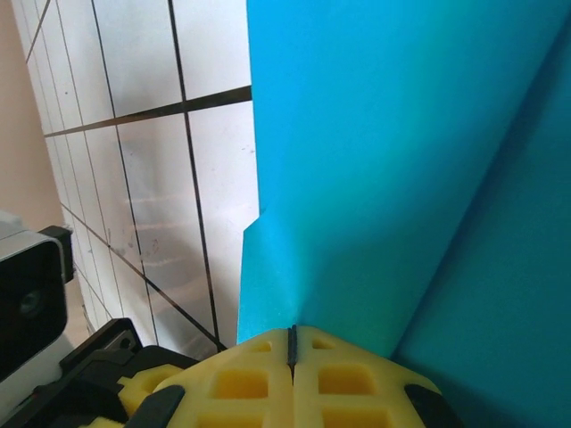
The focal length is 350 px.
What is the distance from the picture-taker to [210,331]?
0.527ft

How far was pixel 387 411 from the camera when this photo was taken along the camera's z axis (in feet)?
0.187

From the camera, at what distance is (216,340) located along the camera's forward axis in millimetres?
157

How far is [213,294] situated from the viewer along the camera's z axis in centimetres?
14.8

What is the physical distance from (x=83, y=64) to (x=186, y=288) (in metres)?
0.176

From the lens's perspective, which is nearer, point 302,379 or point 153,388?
point 302,379

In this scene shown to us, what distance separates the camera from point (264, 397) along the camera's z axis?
66 millimetres

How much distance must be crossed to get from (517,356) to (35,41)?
0.506 meters

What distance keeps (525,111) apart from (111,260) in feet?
1.080

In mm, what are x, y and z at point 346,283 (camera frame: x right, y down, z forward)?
(13, 14, 77)

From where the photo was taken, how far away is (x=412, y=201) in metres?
0.062

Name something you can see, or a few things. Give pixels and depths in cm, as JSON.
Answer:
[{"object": "paper", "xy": [383, 161], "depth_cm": 6.3}]

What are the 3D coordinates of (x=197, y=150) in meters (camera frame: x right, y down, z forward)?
(-0.032, -0.025, 0.130)

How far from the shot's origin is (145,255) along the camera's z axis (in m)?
0.217

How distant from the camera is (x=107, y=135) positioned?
22.7 centimetres

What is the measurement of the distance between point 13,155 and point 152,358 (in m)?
0.538

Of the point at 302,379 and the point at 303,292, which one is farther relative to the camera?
the point at 303,292
